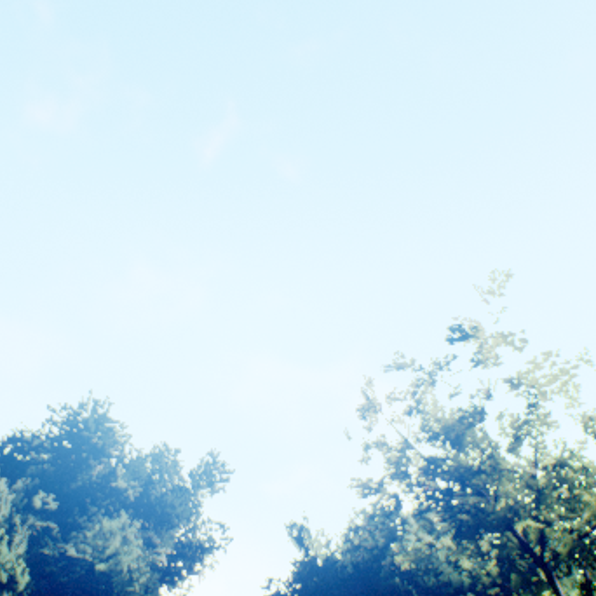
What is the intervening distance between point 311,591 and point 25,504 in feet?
154

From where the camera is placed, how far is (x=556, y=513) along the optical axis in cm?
2257

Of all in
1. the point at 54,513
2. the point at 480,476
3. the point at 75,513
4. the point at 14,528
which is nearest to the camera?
the point at 480,476

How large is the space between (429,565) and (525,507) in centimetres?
5356

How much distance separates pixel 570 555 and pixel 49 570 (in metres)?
35.9

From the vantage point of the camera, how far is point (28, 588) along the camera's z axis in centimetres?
3753

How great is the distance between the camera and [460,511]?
88.0ft

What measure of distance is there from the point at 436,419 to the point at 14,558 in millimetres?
30432

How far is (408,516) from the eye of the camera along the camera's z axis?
75381 mm

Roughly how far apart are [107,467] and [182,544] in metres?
9.45

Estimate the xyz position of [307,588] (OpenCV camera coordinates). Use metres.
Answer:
(1.08, 40.32, 74.62)

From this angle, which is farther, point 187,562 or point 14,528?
point 187,562

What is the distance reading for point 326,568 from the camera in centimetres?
7818

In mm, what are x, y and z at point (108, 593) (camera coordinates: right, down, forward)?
(-15554, 24433, 42614)

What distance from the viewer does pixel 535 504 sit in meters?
21.3

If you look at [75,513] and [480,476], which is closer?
[480,476]

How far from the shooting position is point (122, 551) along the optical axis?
36.4 metres

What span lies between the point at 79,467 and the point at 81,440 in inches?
109

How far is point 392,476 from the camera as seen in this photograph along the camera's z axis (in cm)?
2895

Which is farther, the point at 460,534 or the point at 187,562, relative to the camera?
the point at 187,562

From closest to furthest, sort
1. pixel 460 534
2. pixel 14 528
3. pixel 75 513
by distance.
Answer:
pixel 460 534 → pixel 14 528 → pixel 75 513

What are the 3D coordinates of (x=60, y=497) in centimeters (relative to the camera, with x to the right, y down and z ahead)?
(-2063, 1747, 4504)

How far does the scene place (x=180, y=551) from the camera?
44.0 meters
